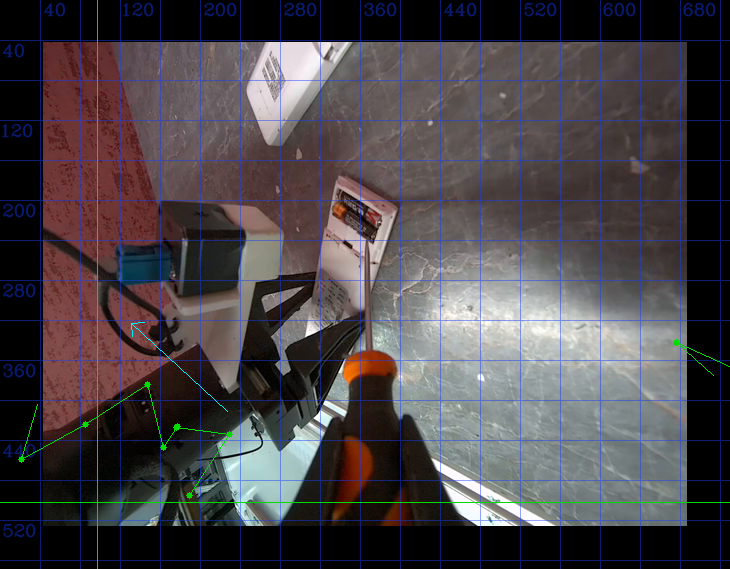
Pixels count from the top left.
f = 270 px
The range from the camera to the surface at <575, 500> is 6.2 inches.
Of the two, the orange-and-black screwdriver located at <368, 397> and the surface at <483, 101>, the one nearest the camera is the orange-and-black screwdriver located at <368, 397>.
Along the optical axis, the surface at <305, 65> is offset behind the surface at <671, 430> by 2.4 inches.
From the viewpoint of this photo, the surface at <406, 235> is 7.2 inches away.
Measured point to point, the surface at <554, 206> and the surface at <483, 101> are 2.4 inches apart.
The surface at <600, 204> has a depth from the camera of 4.5 inches.
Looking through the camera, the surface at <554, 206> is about 5.0 inches away.
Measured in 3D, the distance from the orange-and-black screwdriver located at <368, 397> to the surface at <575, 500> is 6.3 inches.
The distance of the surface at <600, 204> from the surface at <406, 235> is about 4.0 inches.
